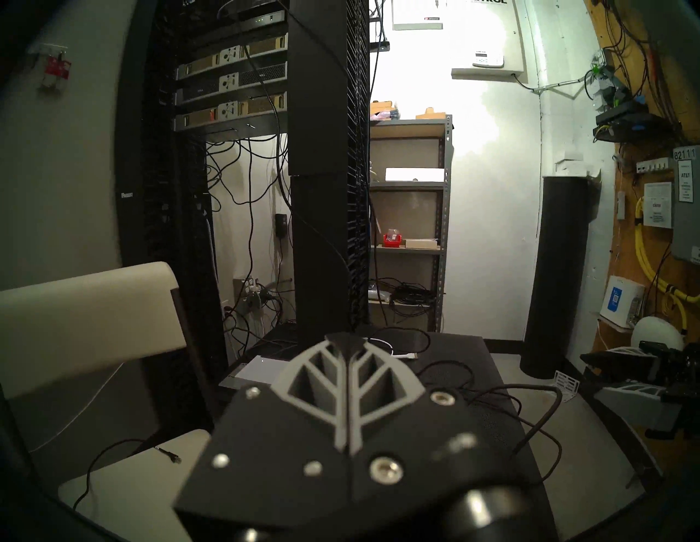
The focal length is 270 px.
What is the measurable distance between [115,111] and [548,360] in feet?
8.073

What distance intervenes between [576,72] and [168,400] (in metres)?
2.683

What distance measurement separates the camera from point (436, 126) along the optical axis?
1.429 meters

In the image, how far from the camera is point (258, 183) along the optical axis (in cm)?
168.2

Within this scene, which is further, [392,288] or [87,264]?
[392,288]

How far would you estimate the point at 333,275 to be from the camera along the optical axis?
2.082 feet

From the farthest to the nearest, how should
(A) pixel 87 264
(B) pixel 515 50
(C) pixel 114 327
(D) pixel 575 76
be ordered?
(B) pixel 515 50 > (D) pixel 575 76 > (A) pixel 87 264 > (C) pixel 114 327

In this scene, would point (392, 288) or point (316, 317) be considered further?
point (392, 288)

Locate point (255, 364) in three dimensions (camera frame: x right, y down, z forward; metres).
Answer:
(-0.400, 0.406, 1.104)

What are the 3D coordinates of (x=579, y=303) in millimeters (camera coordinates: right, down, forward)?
(1398, 209, 1426)

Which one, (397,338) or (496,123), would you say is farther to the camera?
(496,123)

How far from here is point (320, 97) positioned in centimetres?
55.5

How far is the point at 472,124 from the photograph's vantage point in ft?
5.327

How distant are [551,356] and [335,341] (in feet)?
6.443

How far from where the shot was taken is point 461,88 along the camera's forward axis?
5.209 ft

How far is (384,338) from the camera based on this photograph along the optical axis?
2.156 ft

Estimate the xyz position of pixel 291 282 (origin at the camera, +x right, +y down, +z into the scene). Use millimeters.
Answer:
(-447, 106, 2085)

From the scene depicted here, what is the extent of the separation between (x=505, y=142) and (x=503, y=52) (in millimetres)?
592

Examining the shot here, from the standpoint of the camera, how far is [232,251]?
57.61 inches

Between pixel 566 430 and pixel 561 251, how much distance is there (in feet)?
3.170

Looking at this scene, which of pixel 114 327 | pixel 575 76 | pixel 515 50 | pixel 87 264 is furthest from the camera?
pixel 515 50

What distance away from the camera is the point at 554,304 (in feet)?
4.801
